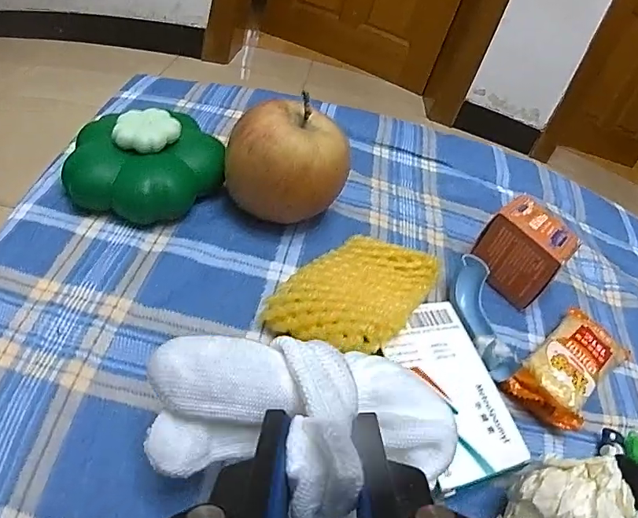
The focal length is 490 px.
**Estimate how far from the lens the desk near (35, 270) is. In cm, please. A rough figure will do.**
About 21 centimeters.

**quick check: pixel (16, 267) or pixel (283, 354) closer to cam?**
Pixel (283, 354).

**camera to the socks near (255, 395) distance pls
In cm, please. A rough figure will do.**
About 13 centimeters.

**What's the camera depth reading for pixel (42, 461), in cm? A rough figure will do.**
About 15 centimeters.

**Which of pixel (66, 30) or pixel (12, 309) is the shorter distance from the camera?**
Pixel (12, 309).

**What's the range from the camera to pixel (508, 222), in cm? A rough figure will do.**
About 26 centimeters.

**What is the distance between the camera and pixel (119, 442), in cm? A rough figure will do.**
About 16 centimeters.

